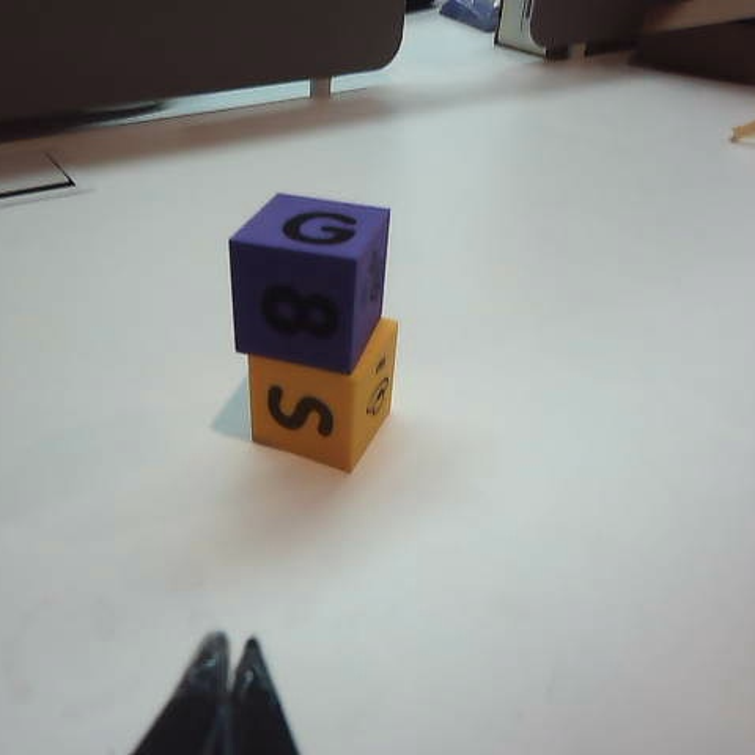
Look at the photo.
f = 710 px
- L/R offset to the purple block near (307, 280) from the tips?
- right: 0.9 cm
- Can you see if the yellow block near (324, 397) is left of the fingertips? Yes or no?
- no
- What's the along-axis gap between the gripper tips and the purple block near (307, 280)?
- 19.0 cm
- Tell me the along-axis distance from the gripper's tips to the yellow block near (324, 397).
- 19.2 cm
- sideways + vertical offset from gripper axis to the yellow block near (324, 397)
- right: 1.6 cm; down: 7.1 cm
